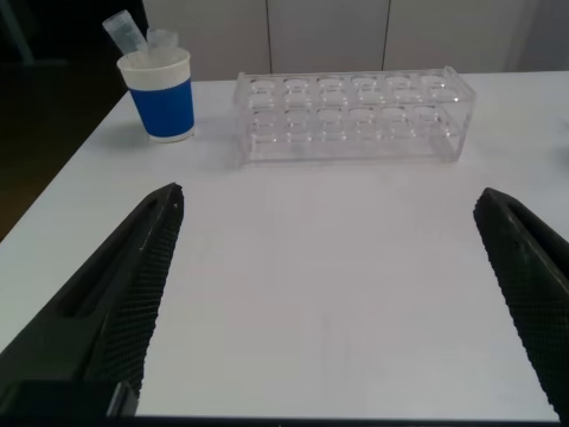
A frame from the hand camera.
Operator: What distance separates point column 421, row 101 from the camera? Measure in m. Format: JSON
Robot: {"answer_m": 0.371}
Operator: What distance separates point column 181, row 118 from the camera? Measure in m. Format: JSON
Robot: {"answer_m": 0.451}
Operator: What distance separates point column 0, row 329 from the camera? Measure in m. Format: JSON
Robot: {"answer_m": 0.275}
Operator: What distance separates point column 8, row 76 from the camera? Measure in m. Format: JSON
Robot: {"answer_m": 2.766}
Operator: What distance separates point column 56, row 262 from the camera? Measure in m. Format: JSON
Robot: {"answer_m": 0.322}
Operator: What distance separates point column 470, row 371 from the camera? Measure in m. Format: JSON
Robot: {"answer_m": 0.234}
